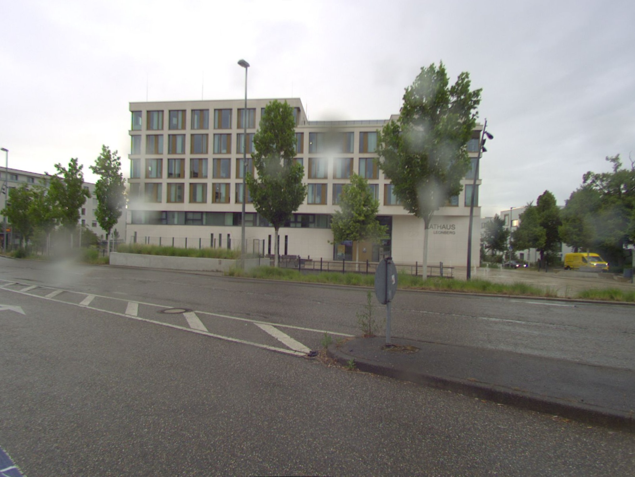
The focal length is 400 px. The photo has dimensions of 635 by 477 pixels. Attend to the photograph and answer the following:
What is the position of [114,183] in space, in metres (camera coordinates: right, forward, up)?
(-13.12, 24.72, 3.46)

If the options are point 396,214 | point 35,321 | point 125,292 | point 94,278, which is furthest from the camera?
point 396,214

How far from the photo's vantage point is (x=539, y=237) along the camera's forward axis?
152 feet

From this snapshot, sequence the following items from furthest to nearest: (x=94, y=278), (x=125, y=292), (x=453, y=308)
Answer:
(x=94, y=278) > (x=125, y=292) > (x=453, y=308)

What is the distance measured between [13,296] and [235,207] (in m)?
41.9

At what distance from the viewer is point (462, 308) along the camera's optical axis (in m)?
9.32

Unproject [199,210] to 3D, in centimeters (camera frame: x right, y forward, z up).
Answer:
(-1605, 5266, 364)

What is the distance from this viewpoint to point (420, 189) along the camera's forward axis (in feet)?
48.7

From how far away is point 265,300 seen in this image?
10600 mm

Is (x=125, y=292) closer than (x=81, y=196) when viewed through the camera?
Yes

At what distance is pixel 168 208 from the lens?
53050 millimetres

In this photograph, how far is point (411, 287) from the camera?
13.8 metres

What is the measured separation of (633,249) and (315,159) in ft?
153

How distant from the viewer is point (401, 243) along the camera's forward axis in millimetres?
52597

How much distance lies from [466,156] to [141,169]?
48.8 meters

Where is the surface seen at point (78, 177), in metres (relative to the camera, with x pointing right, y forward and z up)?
(-17.86, 28.40, 4.47)

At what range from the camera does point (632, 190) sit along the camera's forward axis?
54833 mm

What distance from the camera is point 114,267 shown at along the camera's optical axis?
2235 centimetres

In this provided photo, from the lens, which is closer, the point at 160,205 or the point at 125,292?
the point at 125,292

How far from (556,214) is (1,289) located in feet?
256

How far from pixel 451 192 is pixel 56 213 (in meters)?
30.6

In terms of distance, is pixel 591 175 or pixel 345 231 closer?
pixel 345 231

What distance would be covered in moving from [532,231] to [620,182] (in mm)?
17404
